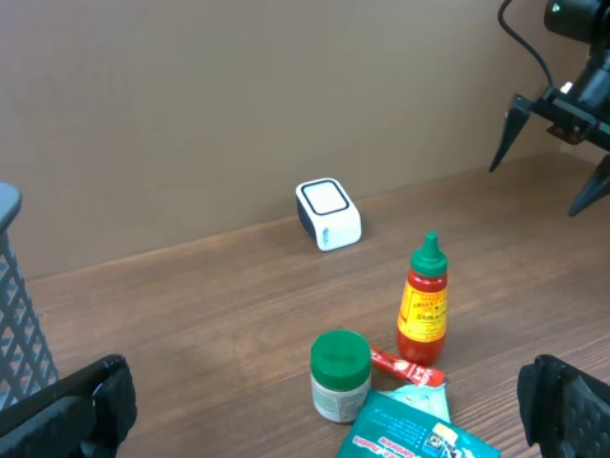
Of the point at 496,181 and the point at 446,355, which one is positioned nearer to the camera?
the point at 446,355

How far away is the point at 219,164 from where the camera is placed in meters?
0.752

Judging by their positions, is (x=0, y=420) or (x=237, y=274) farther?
(x=237, y=274)

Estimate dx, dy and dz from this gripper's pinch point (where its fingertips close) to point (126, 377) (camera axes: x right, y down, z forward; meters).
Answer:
(-0.046, 0.000, 0.002)

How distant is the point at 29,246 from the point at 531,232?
0.874m

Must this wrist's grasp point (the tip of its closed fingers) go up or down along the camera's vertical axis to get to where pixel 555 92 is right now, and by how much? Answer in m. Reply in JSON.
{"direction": "up", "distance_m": 0.165}

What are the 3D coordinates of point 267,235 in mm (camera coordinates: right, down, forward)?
(-70, 13, 795)

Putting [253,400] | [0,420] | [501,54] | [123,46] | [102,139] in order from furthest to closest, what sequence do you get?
[501,54]
[102,139]
[123,46]
[253,400]
[0,420]

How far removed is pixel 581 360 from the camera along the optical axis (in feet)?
1.614

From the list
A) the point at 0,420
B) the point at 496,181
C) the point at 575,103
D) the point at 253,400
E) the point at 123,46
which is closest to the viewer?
the point at 0,420

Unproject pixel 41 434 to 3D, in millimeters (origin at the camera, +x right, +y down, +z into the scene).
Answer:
(-43, 33, 69)

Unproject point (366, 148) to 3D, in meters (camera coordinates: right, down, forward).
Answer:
(0.129, -0.167, 0.849)

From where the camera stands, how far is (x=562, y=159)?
3.315 feet

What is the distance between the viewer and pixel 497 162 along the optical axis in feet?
1.407

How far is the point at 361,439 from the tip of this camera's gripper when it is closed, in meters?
0.348

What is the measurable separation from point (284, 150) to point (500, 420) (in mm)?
559

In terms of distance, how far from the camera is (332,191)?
763 millimetres

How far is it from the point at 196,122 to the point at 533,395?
2.264 feet

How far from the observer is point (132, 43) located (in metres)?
0.618

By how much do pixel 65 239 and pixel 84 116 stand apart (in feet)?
0.703

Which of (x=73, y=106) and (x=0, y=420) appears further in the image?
(x=73, y=106)

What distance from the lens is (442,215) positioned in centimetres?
81.7

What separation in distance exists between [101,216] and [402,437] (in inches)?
23.30

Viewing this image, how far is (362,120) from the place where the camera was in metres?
0.817

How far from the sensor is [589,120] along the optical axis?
0.366 m

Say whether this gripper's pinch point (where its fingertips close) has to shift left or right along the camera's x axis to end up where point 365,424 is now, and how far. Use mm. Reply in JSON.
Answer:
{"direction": "right", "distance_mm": 55}

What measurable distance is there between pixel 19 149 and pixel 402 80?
0.661 metres
